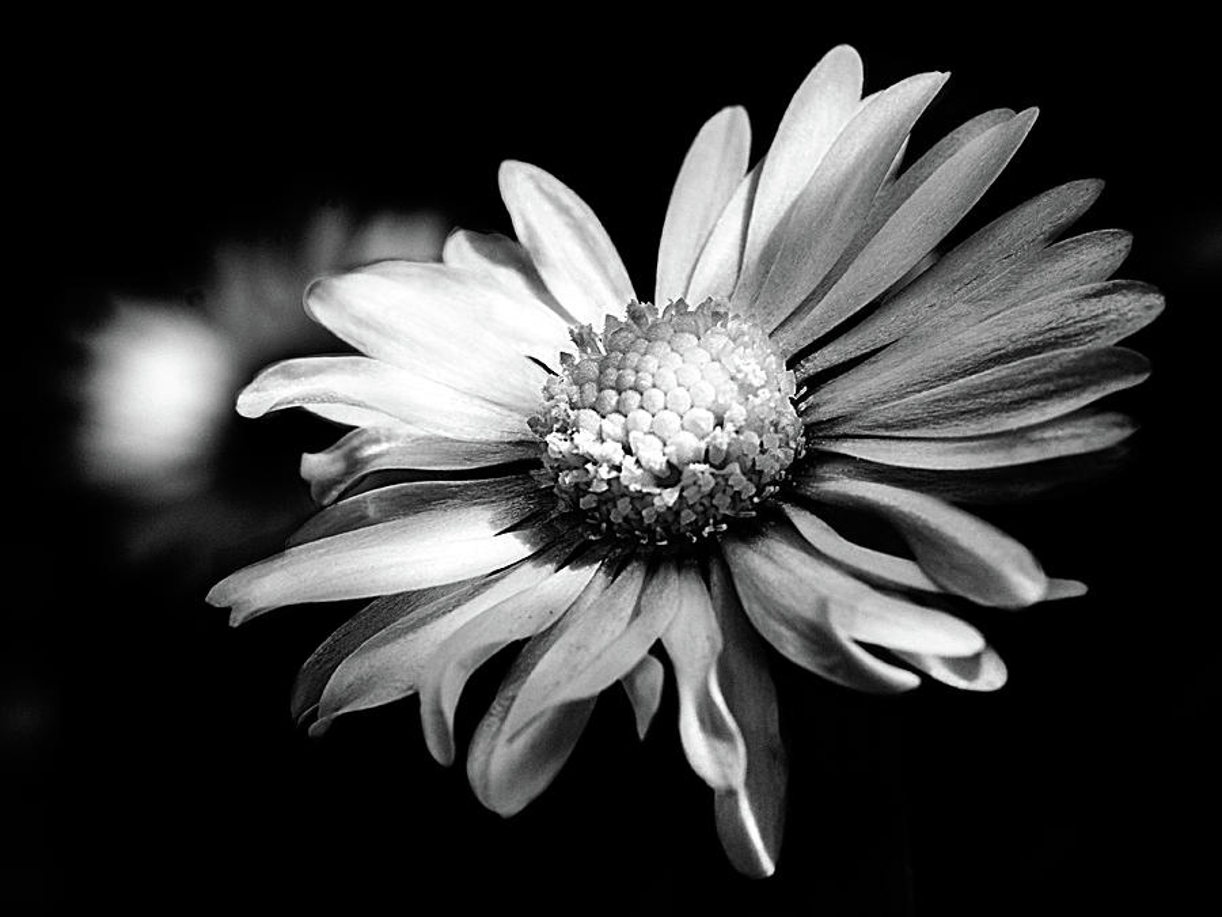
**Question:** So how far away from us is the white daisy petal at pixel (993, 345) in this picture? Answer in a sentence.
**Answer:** It's about 1.9 inches away.

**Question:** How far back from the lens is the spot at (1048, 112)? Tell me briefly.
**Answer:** Looks like 2.2 inches.

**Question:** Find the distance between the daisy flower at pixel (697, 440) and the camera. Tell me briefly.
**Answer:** Estimated at 2.0 inches.

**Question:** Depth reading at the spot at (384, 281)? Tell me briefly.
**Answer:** Around 2.1 inches.

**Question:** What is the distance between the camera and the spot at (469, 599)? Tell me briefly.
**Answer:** About 2.0 inches.

